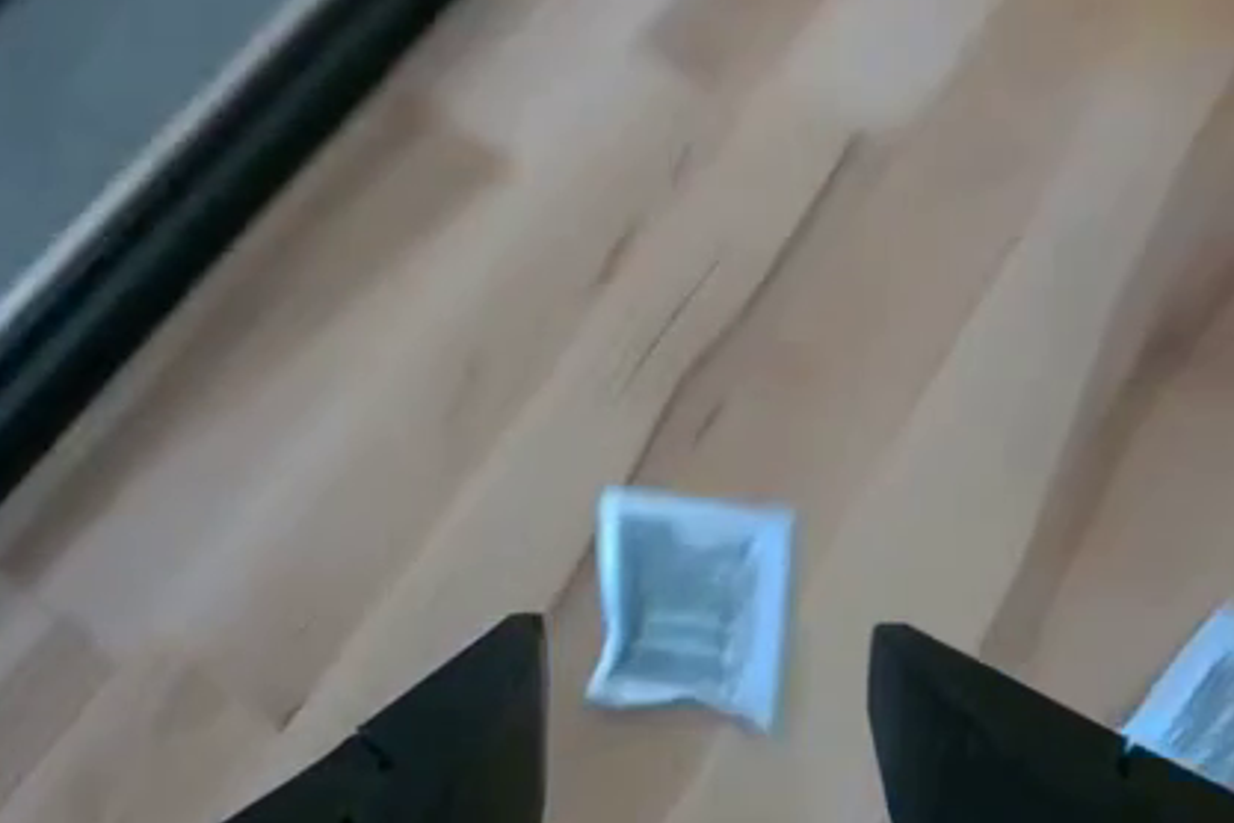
Determine whether the white packet near [693, 555] is narrower than 0.03 metres. -> no
